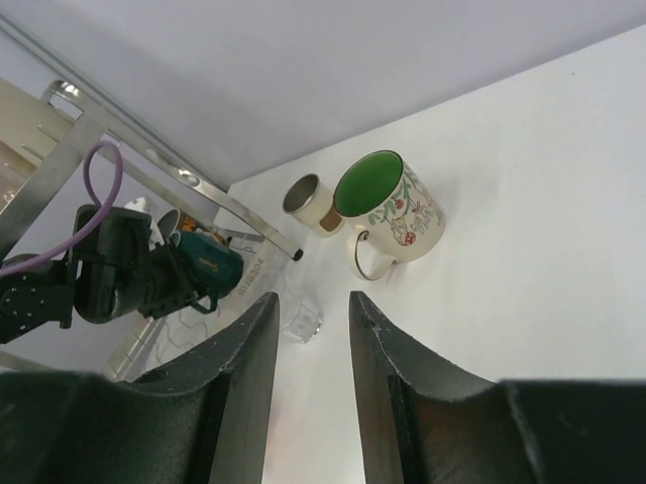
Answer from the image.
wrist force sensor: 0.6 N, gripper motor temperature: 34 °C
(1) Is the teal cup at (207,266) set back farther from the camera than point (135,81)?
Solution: nope
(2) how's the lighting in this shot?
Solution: a bit dim and flat
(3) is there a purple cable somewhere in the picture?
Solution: yes, a purple cable loops around on the left side.
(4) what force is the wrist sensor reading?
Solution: 0.6 N
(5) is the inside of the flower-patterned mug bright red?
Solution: no, it's green inside
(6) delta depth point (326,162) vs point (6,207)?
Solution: about 36.3 centimetres
